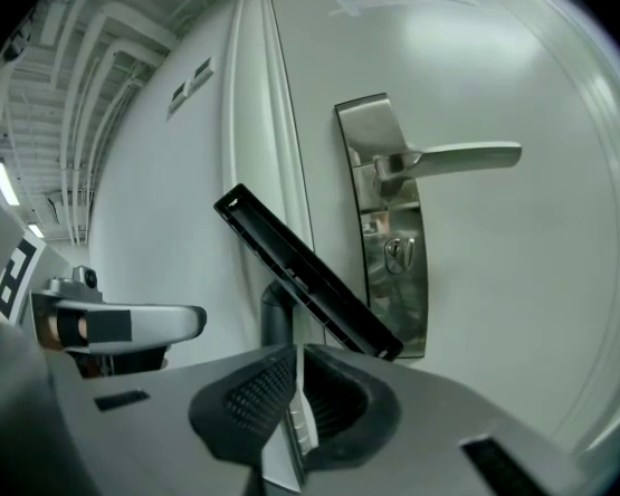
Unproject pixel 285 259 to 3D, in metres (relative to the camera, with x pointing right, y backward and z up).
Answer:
(-0.026, -0.173, -0.012)

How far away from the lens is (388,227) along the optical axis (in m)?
0.170

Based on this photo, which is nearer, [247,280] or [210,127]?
[247,280]

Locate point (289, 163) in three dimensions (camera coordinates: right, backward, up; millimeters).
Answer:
(-26, -215, 114)

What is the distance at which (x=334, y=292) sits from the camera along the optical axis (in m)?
0.164

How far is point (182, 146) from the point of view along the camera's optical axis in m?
0.311

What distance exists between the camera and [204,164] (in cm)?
27.9

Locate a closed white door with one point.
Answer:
(524,361)

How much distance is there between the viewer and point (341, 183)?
197mm

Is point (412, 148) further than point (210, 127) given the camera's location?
No

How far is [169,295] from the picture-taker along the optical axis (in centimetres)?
35.3

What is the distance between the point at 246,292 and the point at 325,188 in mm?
172

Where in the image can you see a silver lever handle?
[450,158]

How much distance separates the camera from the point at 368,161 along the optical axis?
6.86 inches

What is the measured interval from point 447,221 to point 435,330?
0.408 ft

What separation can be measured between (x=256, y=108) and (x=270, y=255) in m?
0.239

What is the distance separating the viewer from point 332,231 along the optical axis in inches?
8.04

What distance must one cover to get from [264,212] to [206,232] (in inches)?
6.86

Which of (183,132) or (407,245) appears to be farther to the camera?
(183,132)
